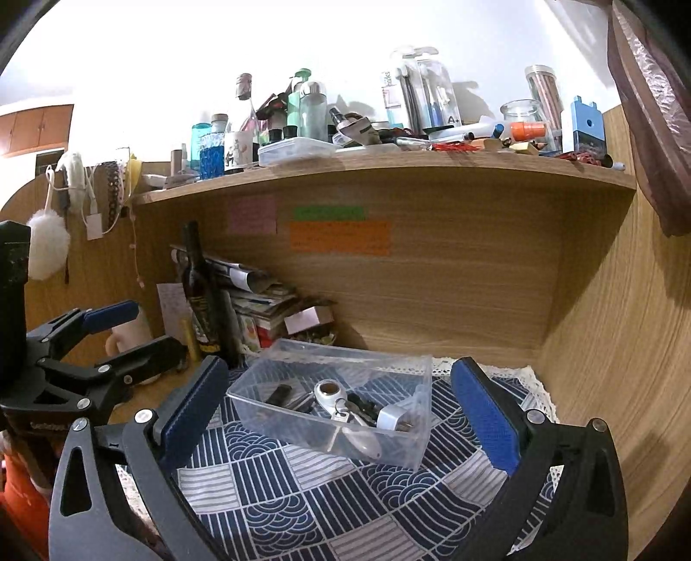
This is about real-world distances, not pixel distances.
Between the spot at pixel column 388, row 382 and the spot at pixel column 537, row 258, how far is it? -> roughly 0.336 metres
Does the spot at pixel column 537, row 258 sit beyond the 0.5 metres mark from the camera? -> no
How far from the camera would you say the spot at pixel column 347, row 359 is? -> Its depth is about 0.448 metres.
